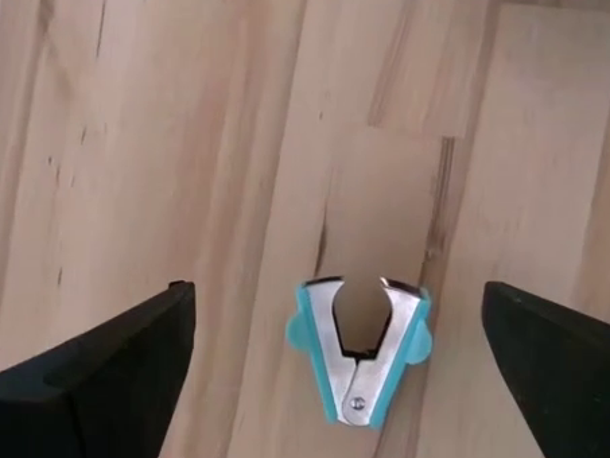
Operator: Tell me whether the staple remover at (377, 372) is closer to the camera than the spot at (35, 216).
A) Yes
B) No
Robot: A
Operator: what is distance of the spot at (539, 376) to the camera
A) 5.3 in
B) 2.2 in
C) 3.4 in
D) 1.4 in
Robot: C
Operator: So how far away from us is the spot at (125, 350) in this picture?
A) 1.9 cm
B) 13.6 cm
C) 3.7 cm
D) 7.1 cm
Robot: D
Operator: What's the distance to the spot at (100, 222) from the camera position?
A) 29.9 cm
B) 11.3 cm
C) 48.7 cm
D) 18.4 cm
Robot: D
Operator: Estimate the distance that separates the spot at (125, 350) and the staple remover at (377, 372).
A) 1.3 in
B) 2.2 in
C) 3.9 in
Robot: C
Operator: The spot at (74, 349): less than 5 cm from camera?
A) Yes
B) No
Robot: B
